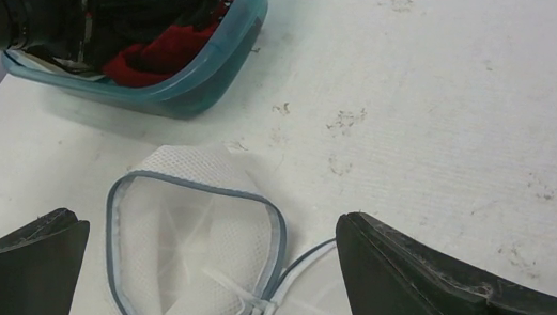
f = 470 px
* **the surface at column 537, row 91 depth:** 40.1 cm
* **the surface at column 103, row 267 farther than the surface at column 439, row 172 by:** 6.6 cm
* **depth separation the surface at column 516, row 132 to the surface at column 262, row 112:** 9.8 cm
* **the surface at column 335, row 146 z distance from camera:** 43.8 cm
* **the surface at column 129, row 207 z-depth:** 39.7 cm
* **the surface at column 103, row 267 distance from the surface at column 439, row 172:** 33.3 cm
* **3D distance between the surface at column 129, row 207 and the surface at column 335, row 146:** 19.4 cm
